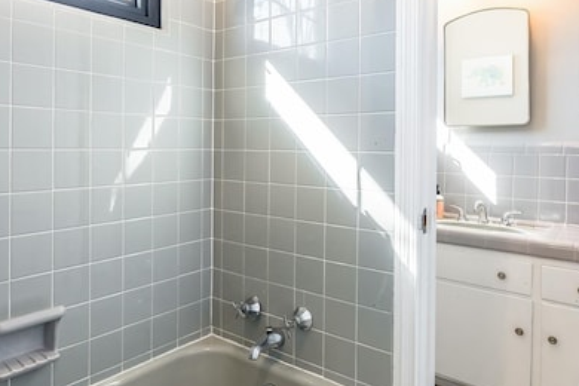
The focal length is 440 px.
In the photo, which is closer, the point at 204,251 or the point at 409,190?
the point at 409,190

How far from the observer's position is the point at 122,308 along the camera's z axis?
138 cm

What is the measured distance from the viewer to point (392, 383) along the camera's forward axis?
4.36 feet

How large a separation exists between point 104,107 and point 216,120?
46 cm

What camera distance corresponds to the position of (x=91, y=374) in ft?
4.34

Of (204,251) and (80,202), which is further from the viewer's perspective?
(204,251)

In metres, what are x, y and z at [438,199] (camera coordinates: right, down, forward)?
(0.83, 0.03, 2.57)

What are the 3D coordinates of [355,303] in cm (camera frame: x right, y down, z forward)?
(19, 33, 137)

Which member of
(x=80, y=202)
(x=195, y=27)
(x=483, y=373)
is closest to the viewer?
(x=80, y=202)

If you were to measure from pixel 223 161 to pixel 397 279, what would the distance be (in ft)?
2.40

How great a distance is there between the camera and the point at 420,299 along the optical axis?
1.28m

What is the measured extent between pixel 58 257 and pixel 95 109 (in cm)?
43

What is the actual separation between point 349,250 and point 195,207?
1.92 ft

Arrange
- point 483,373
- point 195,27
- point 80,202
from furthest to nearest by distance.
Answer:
point 483,373
point 195,27
point 80,202

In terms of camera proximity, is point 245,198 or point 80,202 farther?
point 245,198

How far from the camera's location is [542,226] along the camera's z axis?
2305 mm

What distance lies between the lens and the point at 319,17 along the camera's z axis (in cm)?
134

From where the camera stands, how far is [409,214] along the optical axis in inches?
49.1

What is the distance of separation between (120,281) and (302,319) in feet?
1.91

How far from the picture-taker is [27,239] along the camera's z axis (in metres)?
1.12

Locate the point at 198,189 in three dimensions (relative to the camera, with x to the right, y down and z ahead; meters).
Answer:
(-0.34, -0.02, 1.59)

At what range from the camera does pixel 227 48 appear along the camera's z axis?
5.13ft

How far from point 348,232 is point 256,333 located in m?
0.52
